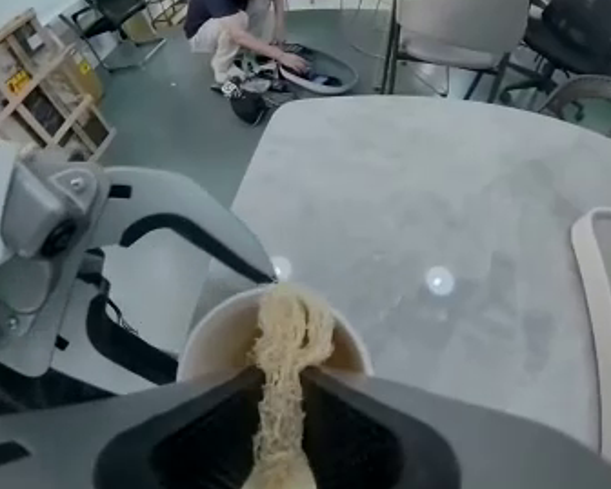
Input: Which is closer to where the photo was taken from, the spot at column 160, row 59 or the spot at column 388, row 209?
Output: The spot at column 388, row 209
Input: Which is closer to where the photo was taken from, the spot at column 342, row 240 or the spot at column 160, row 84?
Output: The spot at column 342, row 240
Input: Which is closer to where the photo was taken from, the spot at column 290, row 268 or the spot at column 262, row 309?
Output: The spot at column 262, row 309
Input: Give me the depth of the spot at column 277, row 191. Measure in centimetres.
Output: ~25.7 centimeters
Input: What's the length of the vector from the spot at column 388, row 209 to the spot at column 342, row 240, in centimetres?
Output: ~5.2 centimeters
